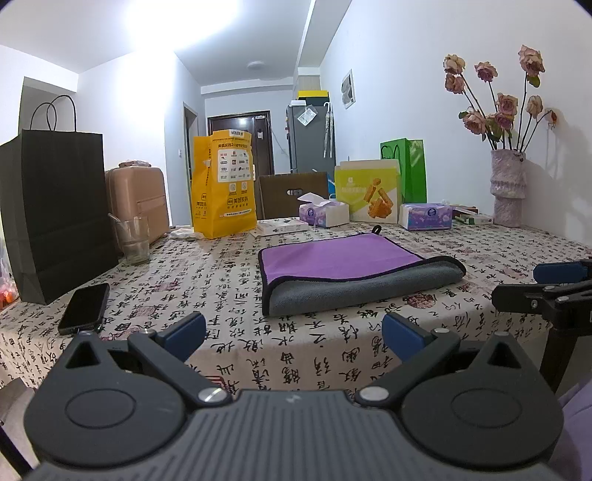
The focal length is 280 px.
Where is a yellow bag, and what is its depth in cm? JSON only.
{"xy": [224, 185], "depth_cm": 74.8}
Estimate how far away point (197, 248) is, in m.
0.67
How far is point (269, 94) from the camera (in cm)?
466.9
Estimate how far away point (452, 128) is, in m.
1.05
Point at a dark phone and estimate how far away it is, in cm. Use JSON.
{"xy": [84, 308], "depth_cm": 32.5}
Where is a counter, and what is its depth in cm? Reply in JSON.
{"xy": [370, 355], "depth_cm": 27.2}
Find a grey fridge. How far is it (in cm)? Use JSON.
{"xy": [311, 137], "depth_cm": 331.8}
